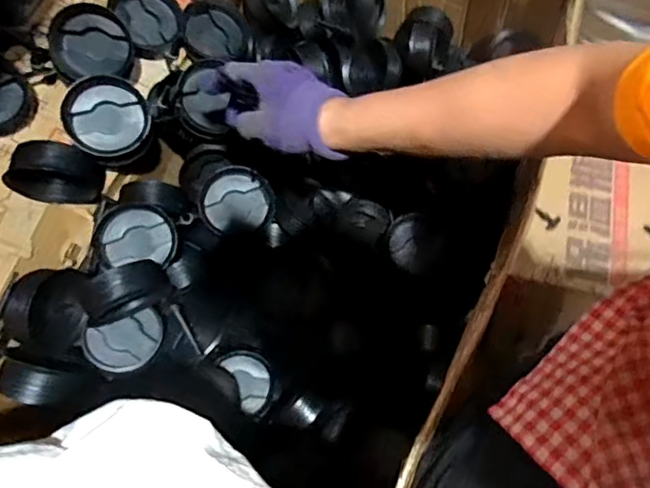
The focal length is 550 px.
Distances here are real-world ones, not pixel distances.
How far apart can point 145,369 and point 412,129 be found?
14.02 inches

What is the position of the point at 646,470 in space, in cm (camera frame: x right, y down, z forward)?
(22.6, 15.9, 37.6)

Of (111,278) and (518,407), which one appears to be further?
(111,278)

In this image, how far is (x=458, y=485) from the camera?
0.424 meters

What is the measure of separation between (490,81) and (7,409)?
1.607 feet

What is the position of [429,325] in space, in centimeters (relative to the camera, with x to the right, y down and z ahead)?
(11.7, 8.8, 60.6)

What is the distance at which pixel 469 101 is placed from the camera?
377 mm

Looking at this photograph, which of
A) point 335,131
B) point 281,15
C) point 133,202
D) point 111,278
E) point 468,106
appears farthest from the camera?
point 281,15

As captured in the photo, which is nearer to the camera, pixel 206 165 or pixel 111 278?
pixel 111 278

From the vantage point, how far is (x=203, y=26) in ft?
2.135

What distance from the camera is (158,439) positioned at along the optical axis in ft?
1.223

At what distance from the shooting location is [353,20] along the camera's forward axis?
66.9 cm

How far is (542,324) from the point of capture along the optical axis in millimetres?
752

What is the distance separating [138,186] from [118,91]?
9.5cm

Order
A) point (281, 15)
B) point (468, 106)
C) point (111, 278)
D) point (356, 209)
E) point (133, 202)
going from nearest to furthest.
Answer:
point (468, 106), point (111, 278), point (133, 202), point (356, 209), point (281, 15)

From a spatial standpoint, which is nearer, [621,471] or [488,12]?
[621,471]

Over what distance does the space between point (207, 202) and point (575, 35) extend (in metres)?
0.414

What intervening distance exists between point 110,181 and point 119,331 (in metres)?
0.157

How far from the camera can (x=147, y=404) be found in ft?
1.233

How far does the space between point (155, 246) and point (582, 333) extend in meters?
0.421

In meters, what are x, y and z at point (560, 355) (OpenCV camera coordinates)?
(0.207, 0.097, 0.472)

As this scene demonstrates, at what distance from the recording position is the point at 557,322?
75.2cm

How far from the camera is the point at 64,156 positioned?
520 mm
